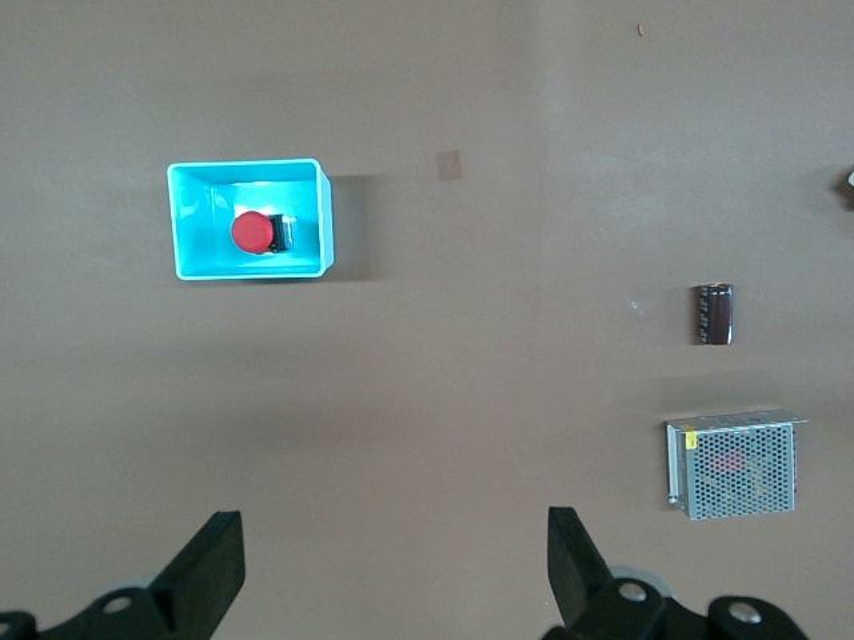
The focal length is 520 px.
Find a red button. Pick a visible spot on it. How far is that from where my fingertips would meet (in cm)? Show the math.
Where the fingertips would meet: at (398, 521), depth ≈ 16.4 cm
Red button: at (254, 227), depth ≈ 47.8 cm
Forward = object depth - fingertip depth = 47.8 - 16.4 = 31.4 cm
Right of the fingertips ≈ -15.4 cm
Down from the fingertips ≈ -15.4 cm
Distance = √(forward² + right² + down²) = √(31.4² + (-15.4)² + (-15.4)²) = 38.2 cm
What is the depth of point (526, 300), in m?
0.557
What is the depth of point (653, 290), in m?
0.550
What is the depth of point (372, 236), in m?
0.553
